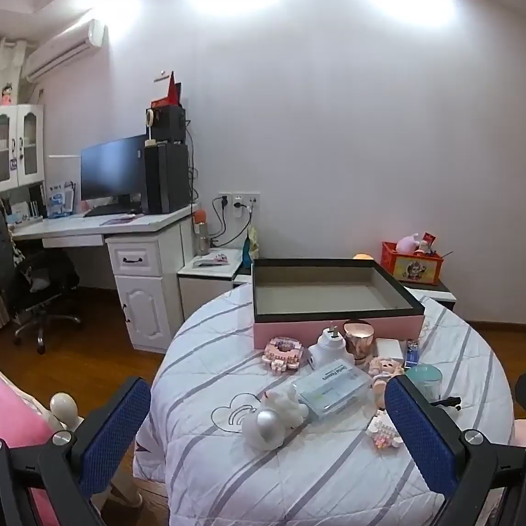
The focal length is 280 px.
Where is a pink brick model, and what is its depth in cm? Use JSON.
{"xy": [282, 354], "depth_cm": 37.7}
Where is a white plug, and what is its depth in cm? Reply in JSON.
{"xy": [329, 349], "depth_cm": 36.5}
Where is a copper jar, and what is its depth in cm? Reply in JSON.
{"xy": [360, 338], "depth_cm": 37.3}
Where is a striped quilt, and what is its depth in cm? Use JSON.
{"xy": [271, 475], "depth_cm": 23.4}
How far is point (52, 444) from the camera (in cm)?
5.7
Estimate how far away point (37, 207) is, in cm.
175.7
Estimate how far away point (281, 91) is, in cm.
127.7
